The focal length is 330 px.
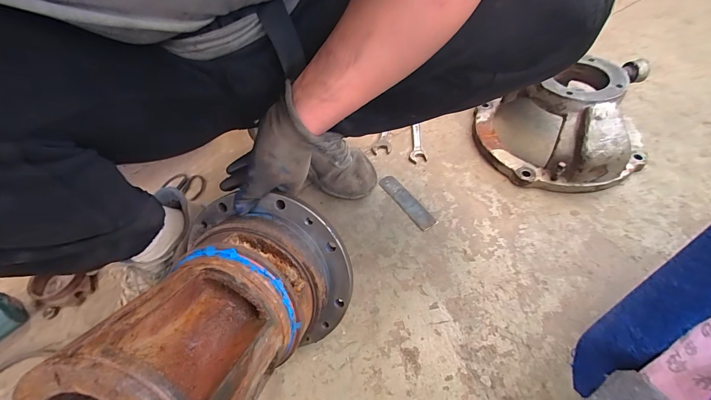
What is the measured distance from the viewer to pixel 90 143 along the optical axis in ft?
0.917

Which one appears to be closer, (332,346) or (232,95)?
(232,95)

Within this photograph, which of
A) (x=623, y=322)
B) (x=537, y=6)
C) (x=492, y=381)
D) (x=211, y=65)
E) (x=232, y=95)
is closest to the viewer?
(x=623, y=322)

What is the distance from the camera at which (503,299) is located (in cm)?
52.8

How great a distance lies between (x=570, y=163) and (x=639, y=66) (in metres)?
0.227

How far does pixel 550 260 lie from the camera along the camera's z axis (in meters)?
0.564

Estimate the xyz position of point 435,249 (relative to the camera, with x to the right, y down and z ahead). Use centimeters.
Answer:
(14.6, 9.0, 59.2)

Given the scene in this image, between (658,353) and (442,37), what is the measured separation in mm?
327

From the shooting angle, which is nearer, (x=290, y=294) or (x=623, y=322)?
(x=623, y=322)

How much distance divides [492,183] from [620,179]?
23.6cm

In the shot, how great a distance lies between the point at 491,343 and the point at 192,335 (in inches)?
16.25

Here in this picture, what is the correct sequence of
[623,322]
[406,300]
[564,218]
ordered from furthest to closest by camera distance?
[564,218] → [406,300] → [623,322]

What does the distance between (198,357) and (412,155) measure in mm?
577

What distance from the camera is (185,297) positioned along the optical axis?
309 mm

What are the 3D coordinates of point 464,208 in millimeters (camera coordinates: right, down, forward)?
(214, 17, 643)

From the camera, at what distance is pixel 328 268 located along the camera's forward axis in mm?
439

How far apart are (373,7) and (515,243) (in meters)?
0.469

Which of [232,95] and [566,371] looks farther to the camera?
[566,371]

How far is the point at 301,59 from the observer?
1.311 feet

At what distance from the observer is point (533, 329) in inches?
19.51

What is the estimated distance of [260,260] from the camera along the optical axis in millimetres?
356

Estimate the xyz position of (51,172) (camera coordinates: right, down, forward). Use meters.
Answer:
(-0.220, -0.020, 0.237)

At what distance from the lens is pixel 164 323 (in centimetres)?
28.3
